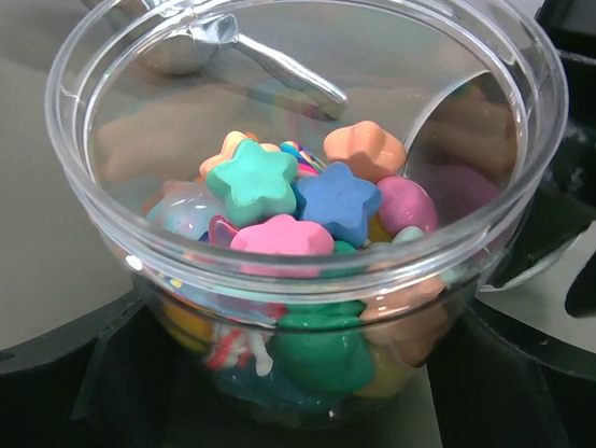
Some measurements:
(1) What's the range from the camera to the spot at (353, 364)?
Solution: About 8.6 cm.
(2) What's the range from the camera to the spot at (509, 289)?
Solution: About 15.1 cm.
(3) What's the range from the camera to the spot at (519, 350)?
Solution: About 7.8 cm.
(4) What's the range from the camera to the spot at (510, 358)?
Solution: About 7.8 cm.
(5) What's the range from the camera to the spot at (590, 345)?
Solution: About 14.3 cm.
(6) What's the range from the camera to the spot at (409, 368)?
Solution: About 10.6 cm.
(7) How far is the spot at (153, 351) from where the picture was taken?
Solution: About 11.1 cm.
